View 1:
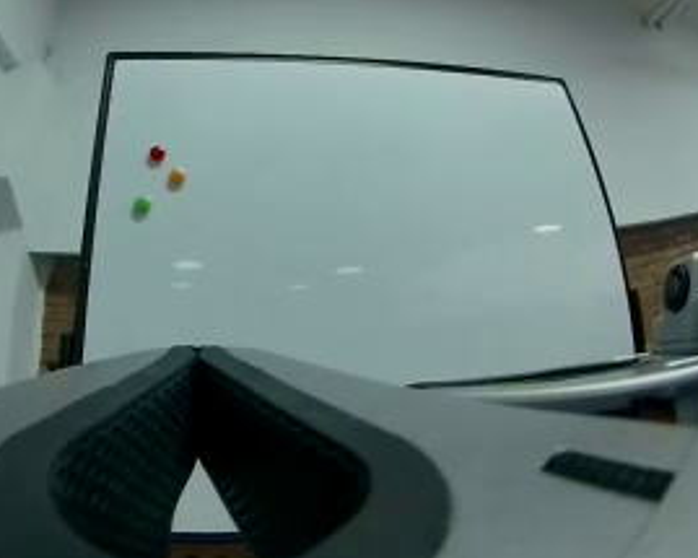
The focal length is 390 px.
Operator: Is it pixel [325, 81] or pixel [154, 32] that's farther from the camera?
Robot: pixel [154, 32]
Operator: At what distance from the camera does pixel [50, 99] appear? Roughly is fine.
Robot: around 1.08 m
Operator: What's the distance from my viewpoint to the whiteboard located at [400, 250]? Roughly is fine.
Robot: around 0.75 m
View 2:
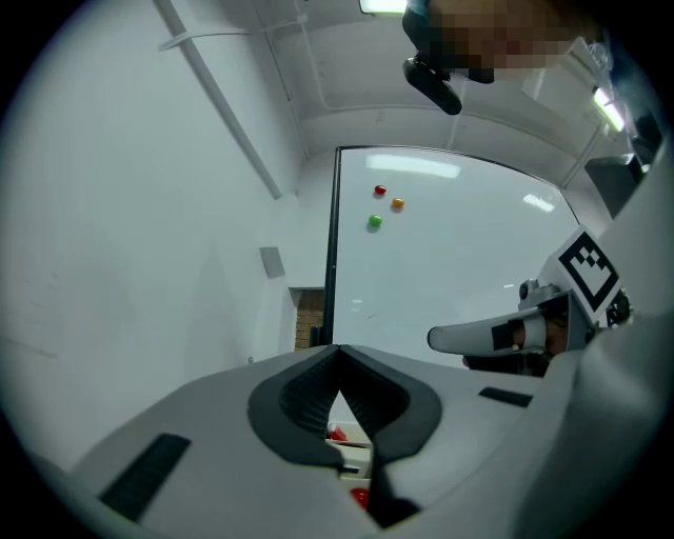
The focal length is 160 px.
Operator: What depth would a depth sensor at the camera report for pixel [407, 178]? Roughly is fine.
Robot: around 0.38 m
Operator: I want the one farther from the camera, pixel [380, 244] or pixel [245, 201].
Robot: pixel [245, 201]
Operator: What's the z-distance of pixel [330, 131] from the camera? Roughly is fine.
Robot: around 1.39 m
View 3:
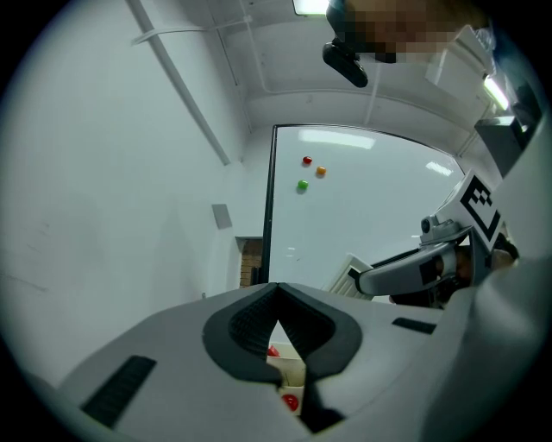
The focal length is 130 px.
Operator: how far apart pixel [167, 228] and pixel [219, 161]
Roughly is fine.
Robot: around 0.78 m
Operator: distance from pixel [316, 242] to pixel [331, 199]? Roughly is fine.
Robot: around 0.12 m
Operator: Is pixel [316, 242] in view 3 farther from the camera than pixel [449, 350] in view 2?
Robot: yep
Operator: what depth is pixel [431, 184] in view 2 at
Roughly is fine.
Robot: around 0.36 m
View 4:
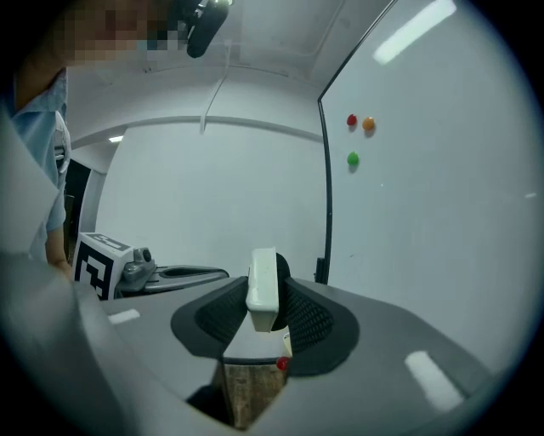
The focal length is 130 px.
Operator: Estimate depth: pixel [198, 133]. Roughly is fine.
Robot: around 0.91 m
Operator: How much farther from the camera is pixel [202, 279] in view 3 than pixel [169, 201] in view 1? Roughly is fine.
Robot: 0.23 m
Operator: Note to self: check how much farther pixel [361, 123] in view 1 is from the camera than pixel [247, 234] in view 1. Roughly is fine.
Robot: around 0.11 m
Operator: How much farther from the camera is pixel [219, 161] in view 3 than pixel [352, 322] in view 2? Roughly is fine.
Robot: 0.83 m
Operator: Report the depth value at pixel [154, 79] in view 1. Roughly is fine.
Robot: around 0.62 m
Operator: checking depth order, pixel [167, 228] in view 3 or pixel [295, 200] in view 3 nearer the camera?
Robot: pixel [295, 200] in view 3
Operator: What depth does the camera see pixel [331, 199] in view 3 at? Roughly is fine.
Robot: around 0.33 m
